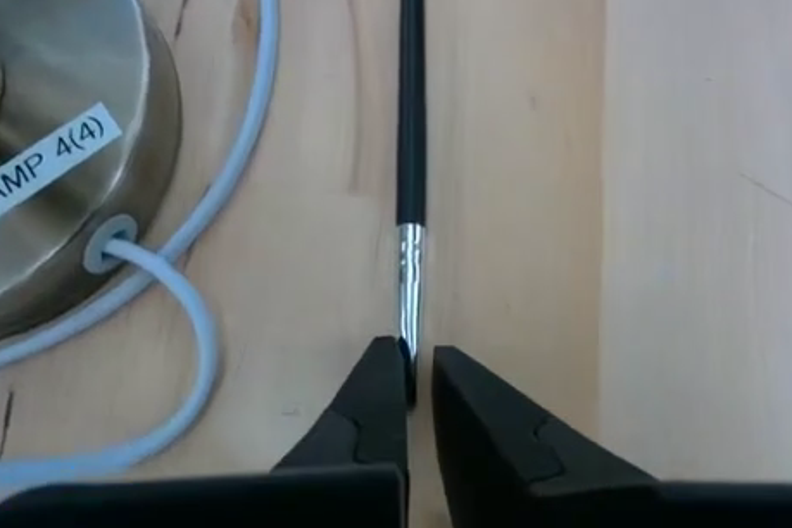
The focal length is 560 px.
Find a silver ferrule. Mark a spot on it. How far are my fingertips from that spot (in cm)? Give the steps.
Where the fingertips would meet: pixel (433, 372), depth ≈ 11.0 cm
Silver ferrule: pixel (409, 283), depth ≈ 9.4 cm
Ahead = object depth - fingertip depth = 9.4 - 11.0 = -1.6 cm
Right of the fingertips ≈ -0.5 cm
Down from the fingertips ≈ -1.8 cm
Straight-line distance = √(ahead² + right² + down²) = √((-1.6)² + (-0.5)² + (-1.8)²) = 2.5 cm
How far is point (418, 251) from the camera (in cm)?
9.5
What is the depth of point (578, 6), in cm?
9.9
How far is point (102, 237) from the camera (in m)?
0.094
